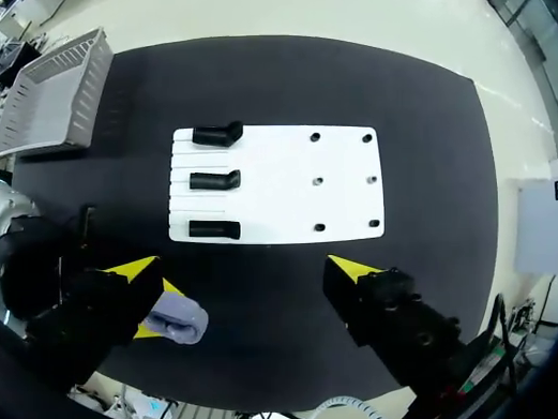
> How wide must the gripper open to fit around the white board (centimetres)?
15.6
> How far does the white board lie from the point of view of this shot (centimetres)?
29.2
